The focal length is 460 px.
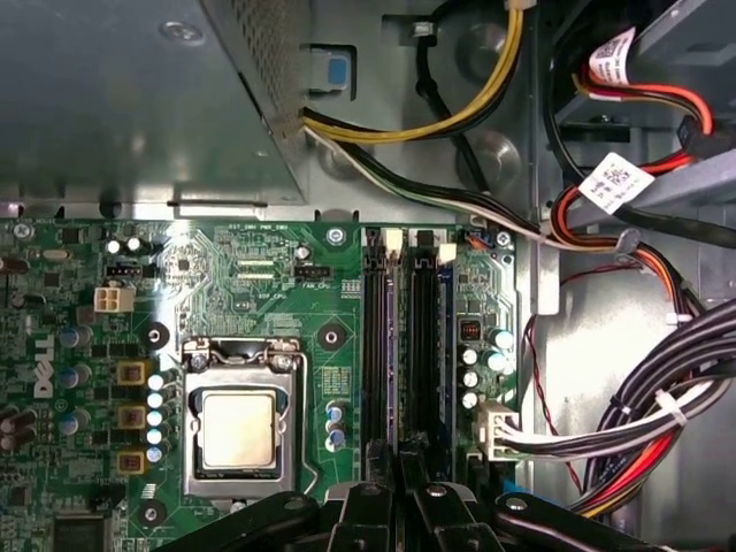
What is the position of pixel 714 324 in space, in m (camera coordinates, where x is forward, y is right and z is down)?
(0.143, 0.110, 0.014)

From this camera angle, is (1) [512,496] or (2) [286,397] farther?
(2) [286,397]

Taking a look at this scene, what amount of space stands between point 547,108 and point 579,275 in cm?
9.4

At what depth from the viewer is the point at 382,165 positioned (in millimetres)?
191

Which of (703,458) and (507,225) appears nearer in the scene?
(507,225)

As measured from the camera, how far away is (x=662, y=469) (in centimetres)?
21.8

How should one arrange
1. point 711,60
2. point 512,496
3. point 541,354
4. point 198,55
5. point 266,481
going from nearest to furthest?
point 198,55, point 512,496, point 711,60, point 266,481, point 541,354

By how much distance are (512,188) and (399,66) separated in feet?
0.25

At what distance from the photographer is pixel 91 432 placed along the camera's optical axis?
0.628 ft

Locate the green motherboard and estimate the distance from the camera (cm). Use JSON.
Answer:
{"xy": [230, 277], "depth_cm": 19.6}

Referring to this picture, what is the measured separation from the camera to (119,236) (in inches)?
7.66

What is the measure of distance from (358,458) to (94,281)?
0.444 feet

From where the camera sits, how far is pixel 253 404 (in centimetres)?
18.9

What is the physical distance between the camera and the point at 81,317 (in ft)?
0.61

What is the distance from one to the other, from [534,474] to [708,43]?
180 millimetres

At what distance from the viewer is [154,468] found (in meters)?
0.19

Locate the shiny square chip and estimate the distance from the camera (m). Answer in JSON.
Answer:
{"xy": [239, 427], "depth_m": 0.188}

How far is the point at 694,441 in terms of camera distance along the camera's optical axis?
21.9cm

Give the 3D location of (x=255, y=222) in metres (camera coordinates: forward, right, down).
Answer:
(0.197, -0.048, -0.026)
